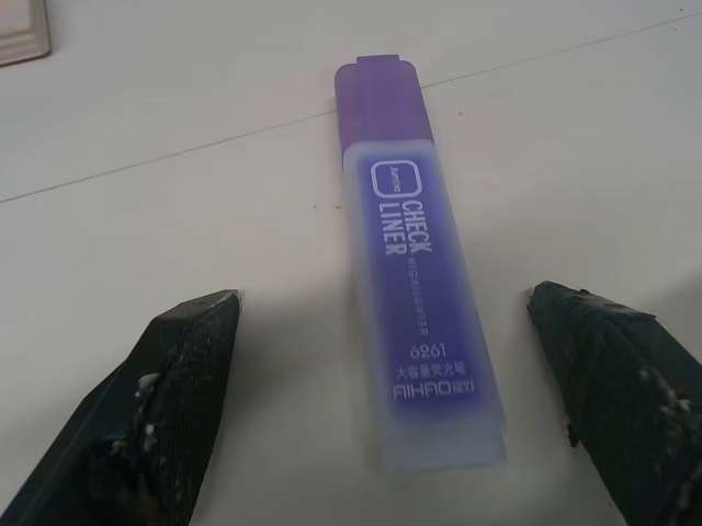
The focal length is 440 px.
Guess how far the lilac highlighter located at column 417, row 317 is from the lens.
Around 3.4 in.
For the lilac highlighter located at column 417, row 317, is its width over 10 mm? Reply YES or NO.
YES.
